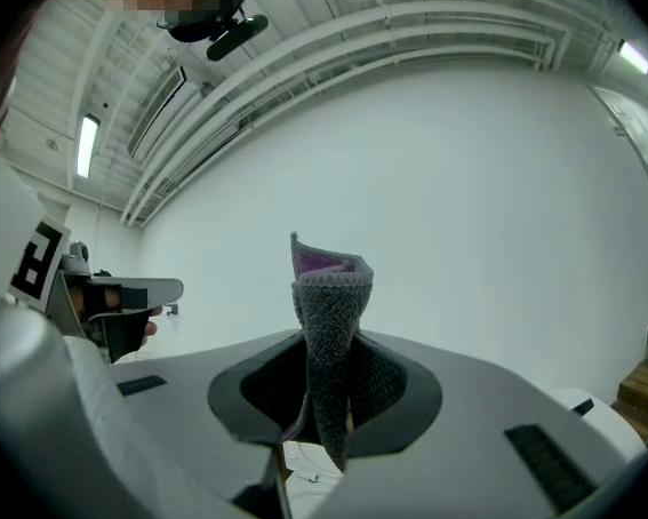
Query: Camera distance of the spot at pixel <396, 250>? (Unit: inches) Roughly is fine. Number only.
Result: 26
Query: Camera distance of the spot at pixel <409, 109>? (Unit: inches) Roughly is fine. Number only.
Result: 28
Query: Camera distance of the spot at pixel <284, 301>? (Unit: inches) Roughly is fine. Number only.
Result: 34
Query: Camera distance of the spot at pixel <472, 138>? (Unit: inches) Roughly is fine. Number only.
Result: 22
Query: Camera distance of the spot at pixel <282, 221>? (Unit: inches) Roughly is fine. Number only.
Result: 37
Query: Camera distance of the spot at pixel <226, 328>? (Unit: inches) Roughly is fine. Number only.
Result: 40
